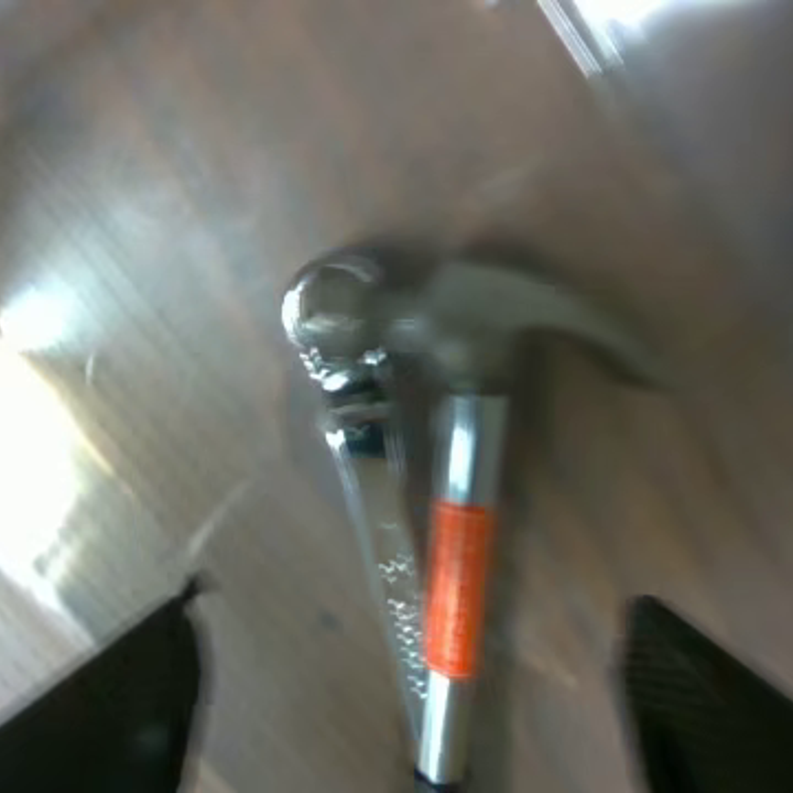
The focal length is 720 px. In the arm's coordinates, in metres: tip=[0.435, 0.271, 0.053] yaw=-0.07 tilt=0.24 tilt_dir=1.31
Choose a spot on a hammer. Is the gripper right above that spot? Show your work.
Hammer: pixel (465, 320)
Spot straight below the gripper: (396, 513)
Gap right in the image ≈ 0.012 m
Gap up in the image ≈ 0.040 m
Image right, in the arm's axes = (cos(yaw), sin(yaw)) = (cos(-0.07), sin(-0.07)) = (0.998, -0.070)
Image up, in the arm's axes = (-sin(yaw), cos(yaw)) = (0.070, 0.998)
Move = gap right × image right + gap up × image up = 0.012 × (0.998, -0.070) + 0.040 × (0.070, 0.998) = (0.015, 0.039) m
Target = tip + move = (0.435, 0.271) + (0.015, 0.039) = (0.450, 0.310) m
Distance to move = √(0.015² + 0.039²) = 0.042 m
Lined up (within 0.02 m)? 0.042 ≥ 0.02, so no
